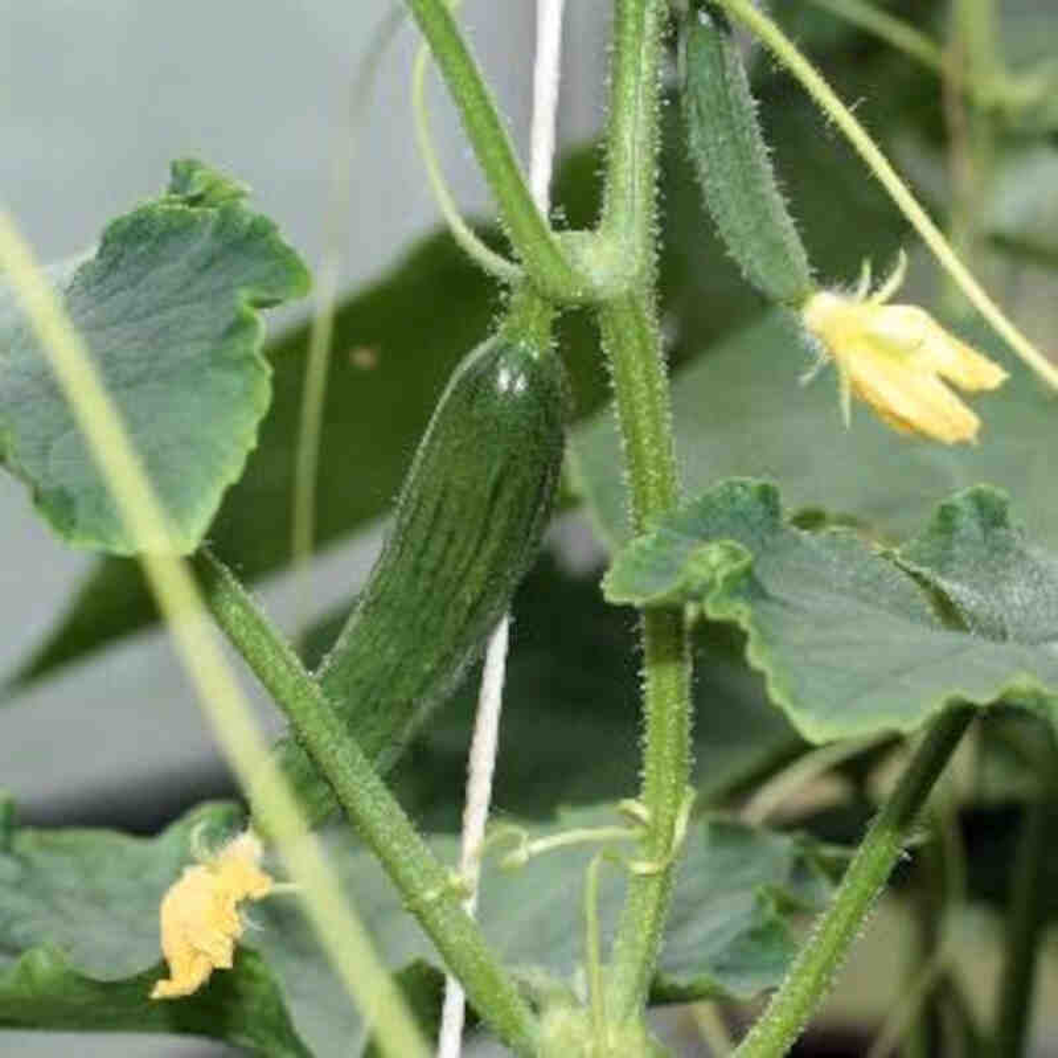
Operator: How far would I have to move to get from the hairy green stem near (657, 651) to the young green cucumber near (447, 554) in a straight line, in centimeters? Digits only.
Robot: 4.7
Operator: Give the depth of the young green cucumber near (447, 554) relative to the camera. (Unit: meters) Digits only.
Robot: 0.952
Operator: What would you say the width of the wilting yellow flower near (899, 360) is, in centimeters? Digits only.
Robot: 2.6
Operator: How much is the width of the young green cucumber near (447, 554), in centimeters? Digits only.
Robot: 2.8
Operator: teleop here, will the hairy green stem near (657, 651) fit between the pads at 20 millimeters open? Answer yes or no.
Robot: yes
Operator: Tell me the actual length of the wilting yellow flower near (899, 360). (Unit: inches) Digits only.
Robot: 1.6
